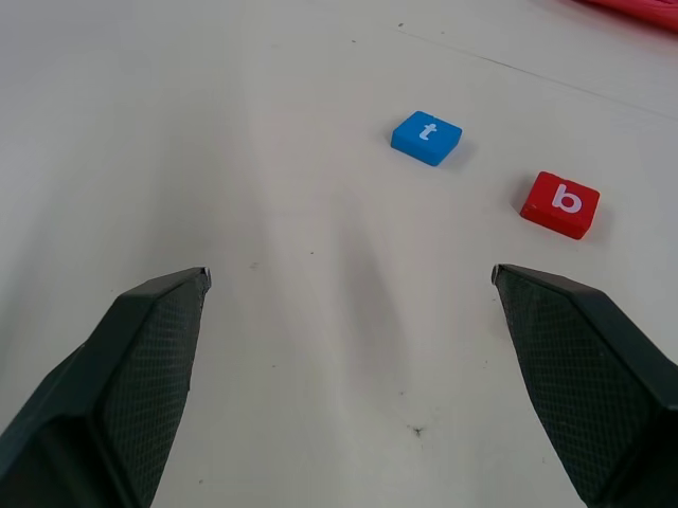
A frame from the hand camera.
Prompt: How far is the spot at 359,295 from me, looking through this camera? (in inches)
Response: Roughly 7.2 inches.

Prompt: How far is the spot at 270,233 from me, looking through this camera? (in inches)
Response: Roughly 7.9 inches.

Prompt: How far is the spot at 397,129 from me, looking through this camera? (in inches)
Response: Roughly 9.4 inches.

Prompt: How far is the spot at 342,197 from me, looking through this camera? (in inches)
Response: Roughly 8.6 inches.

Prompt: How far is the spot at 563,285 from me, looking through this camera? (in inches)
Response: Roughly 3.1 inches.

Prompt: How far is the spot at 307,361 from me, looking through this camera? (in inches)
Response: Roughly 6.5 inches.

